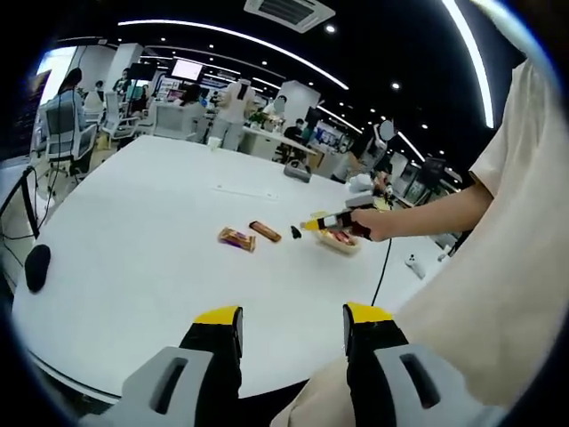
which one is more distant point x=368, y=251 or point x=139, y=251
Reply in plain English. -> Measured from the camera, the farther of point x=368, y=251 and point x=139, y=251 is point x=368, y=251.
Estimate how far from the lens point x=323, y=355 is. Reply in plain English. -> From the look of it, point x=323, y=355 is 24.8 cm from the camera.
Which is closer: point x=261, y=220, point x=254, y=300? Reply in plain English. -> In this photo, of point x=261, y=220 and point x=254, y=300, the one closer to the camera is point x=254, y=300.
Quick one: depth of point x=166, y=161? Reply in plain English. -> Looking through the camera, point x=166, y=161 is about 59.2 cm away.
